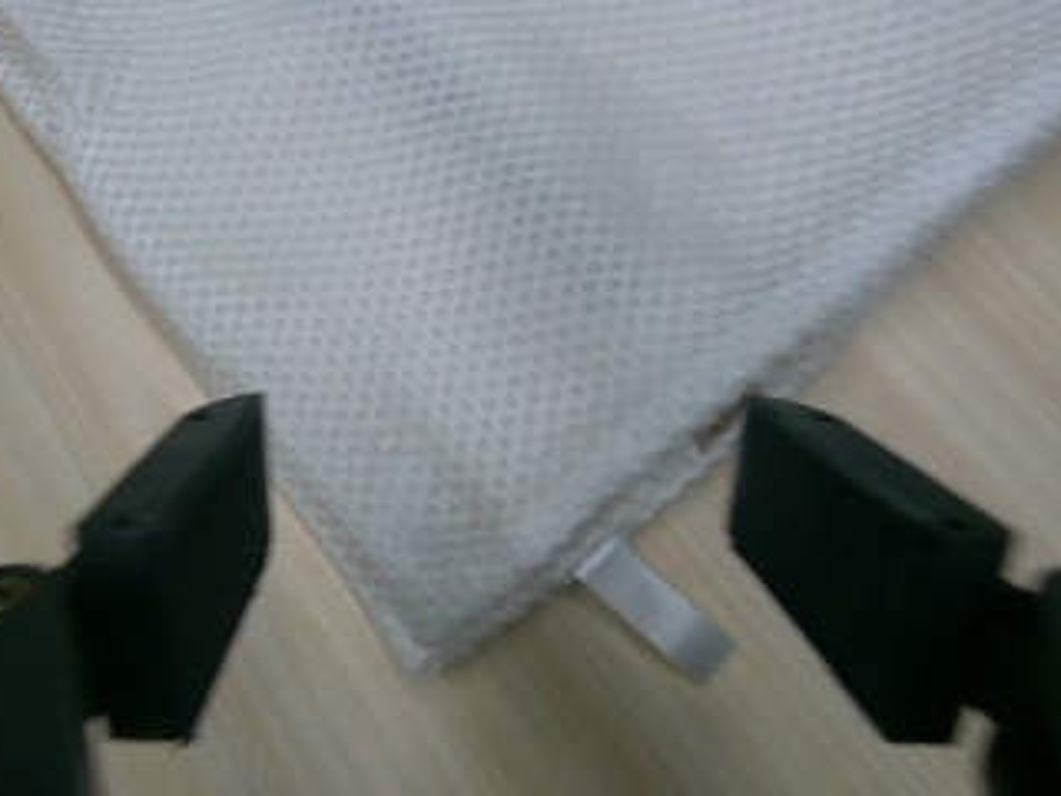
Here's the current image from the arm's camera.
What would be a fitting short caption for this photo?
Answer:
Gripper above a white mesh cloth
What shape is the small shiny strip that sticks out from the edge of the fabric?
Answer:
A narrow rectangle
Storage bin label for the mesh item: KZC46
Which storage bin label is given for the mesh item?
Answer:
The mesh item's storage bin label is KZC46.
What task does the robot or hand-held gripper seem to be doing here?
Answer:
Handling a piece of mesh fabric
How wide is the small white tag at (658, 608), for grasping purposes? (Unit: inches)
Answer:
0.5
